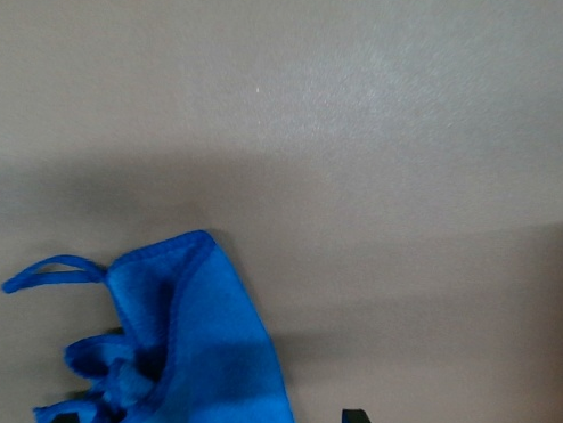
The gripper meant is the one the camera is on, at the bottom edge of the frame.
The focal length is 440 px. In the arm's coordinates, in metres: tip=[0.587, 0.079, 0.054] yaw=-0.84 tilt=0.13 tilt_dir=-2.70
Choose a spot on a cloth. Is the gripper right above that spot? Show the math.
Cloth: at (204, 406)
Where the gripper would land: (220, 363)
Offset right in the image: about -0.007 m
Offset up in the image: about -0.021 m
Image right, in the arm's axes = (cos(yaw), sin(yaw)) = (cos(-0.84), sin(-0.84)) = (0.667, -0.745)
Image up, in the arm's axes = (-sin(yaw), cos(yaw)) = (0.745, 0.667)
Move = offset right * image right + offset up * image up = -0.007 * (0.667, -0.745) + (-0.021) * (0.745, 0.667) = (-0.020, -0.009) m
Goal = tip + move = (0.587, 0.079) + (-0.020, -0.009) = (0.567, 0.070) m
Distance to move = sqrt((-0.020)^2 + (-0.009)^2) = 0.022 m
Lined up (within 0.02 m)? 0.022 >= 0.02, so no
